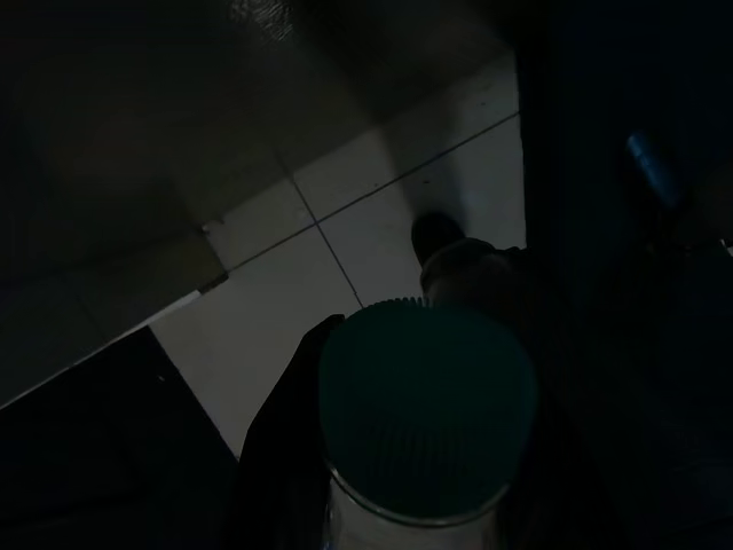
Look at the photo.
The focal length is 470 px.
Estimate the ribbed green cap's real width, not how big it looks in the image. (Unit: cm) Reply in plain English.
3.1 centimetres wide.
How far from the camera would you say the ribbed green cap is? (Unit: cm) Reply in plain English.
It's roughly 6.8 centimetres from the lens.
